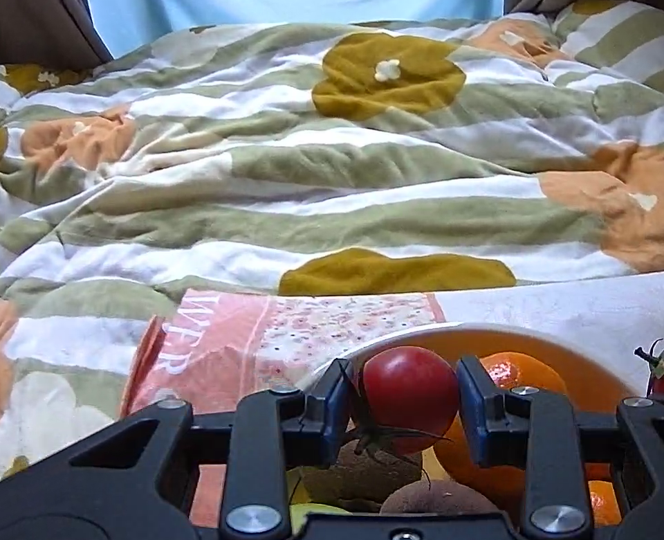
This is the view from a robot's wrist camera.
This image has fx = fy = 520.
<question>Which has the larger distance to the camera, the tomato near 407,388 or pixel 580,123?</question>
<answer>Pixel 580,123 is deeper.</answer>
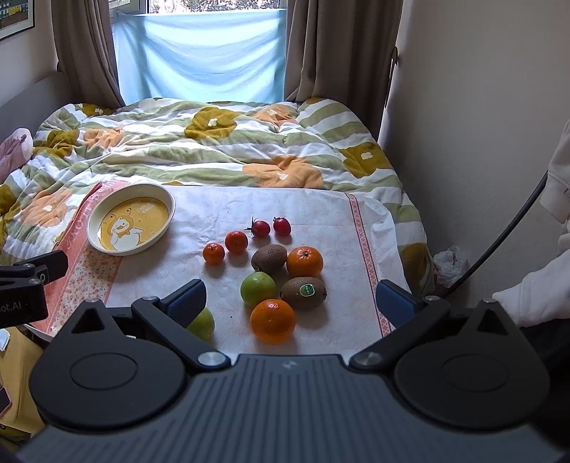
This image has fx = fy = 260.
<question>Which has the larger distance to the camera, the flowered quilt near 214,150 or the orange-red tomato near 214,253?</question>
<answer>The flowered quilt is deeper.</answer>
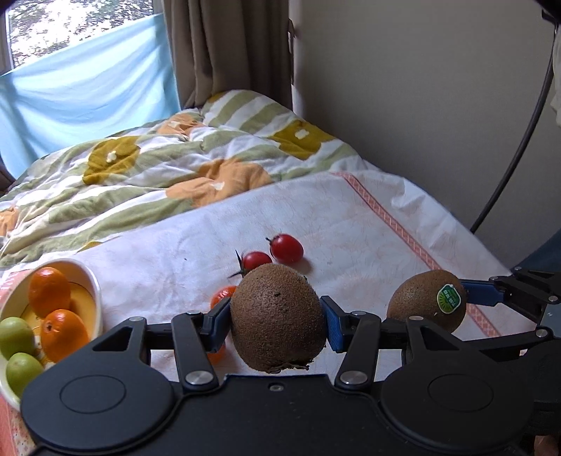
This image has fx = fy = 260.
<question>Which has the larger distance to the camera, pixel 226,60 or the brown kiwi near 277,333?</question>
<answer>Pixel 226,60 is deeper.</answer>
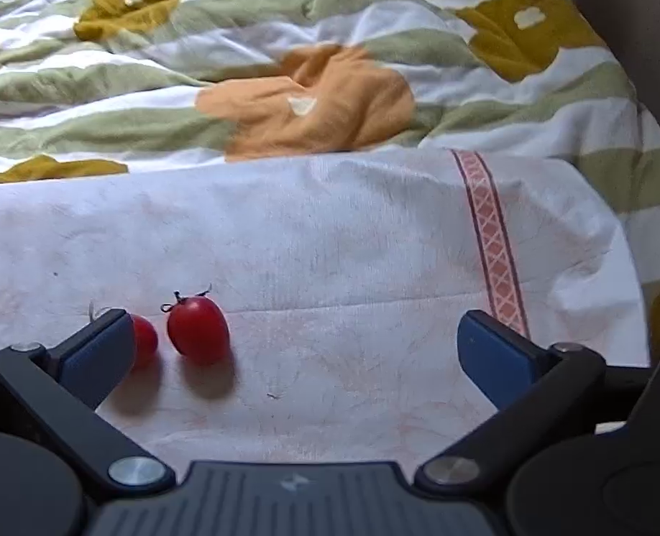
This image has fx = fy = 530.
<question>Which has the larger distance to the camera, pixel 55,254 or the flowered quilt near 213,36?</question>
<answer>The flowered quilt near 213,36 is deeper.</answer>
